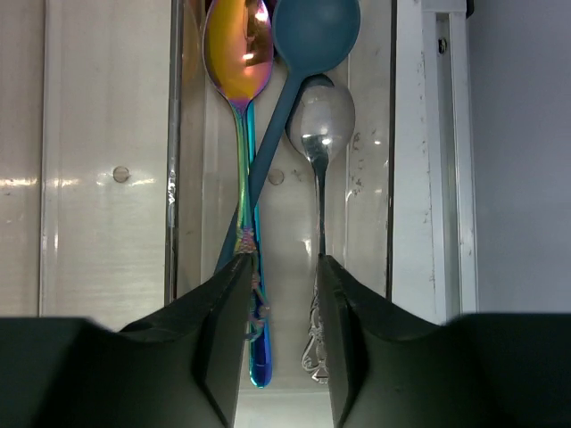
Prompt: ok so the surface at (206, 70) and the surface at (236, 341), which one is further away from the camera in this shot
Use a full sentence.
Response: Of the pair the surface at (206, 70) and the surface at (236, 341), the one farther out is the surface at (206, 70).

Prompt: Please compute the straight-line distance between the surface at (335, 217) and the surface at (186, 218). No need to be exact. Use a full sentence.
Response: The surface at (186, 218) lies at a distance from the surface at (335, 217) of about 8 cm.

Prompt: Does the surface at (157, 241) appear deeper in the image than the surface at (320, 293)? Answer yes or no.
Response: Yes.

Prompt: What distance is there between the surface at (206, 70) and the surface at (157, 241)? No need to be exact. Use a full sentence.
Response: distance from the surface at (206, 70) to the surface at (157, 241) is roughly 9 cm

Prompt: Given 30 cm, is the surface at (335, 217) nearer the camera than that? Answer yes or no.
Response: Yes.

